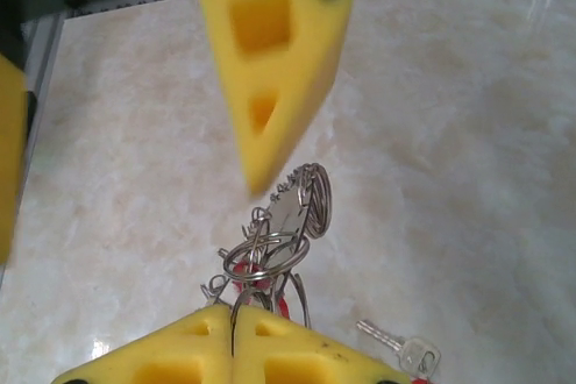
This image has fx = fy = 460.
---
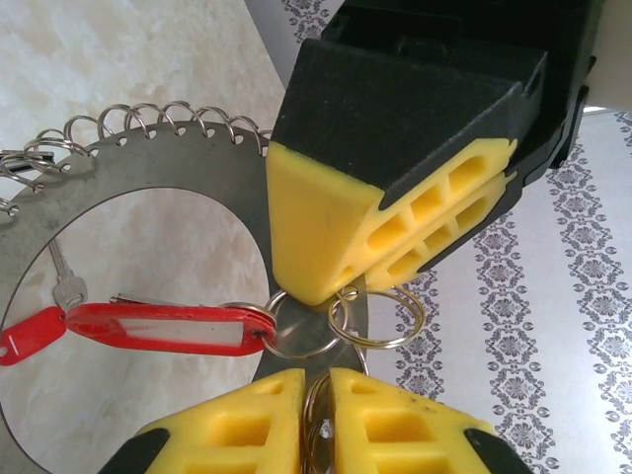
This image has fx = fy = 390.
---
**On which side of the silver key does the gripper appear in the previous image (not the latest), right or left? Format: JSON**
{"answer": "left"}

